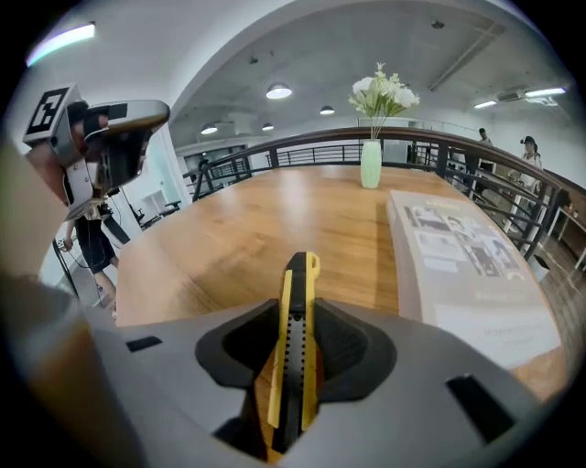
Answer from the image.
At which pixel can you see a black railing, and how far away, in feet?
(303, 151), 23.1 feet

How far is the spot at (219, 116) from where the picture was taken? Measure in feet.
Close to 12.5 feet.

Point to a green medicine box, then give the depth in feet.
I can't see the green medicine box here.

